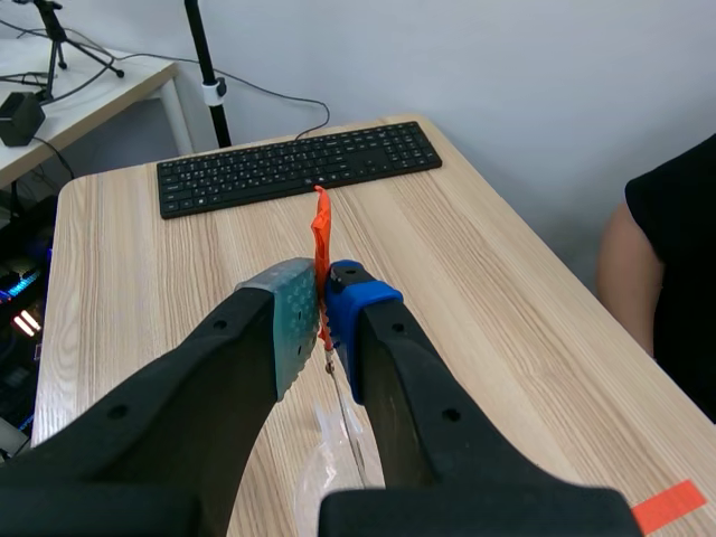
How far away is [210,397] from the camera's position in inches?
3.03

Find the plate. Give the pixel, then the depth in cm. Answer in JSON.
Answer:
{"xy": [337, 423], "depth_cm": 41.4}

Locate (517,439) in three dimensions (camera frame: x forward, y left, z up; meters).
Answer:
(0.407, -0.143, -0.162)

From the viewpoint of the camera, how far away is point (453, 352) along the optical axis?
46.8 cm

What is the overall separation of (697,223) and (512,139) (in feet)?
1.07

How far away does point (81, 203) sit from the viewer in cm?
61.3

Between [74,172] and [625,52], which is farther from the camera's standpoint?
[74,172]

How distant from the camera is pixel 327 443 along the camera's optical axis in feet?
1.32

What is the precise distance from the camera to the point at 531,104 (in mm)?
715

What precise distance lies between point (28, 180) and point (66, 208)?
2.189 feet

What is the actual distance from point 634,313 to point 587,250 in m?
0.31

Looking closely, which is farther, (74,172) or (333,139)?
(74,172)

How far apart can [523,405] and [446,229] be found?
252 mm

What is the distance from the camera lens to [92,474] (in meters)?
0.05

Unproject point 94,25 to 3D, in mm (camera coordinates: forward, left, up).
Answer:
(866, 542, 485)

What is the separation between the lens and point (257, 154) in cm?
66.8

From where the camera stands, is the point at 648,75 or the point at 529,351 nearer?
the point at 529,351

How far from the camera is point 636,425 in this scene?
1.369 feet
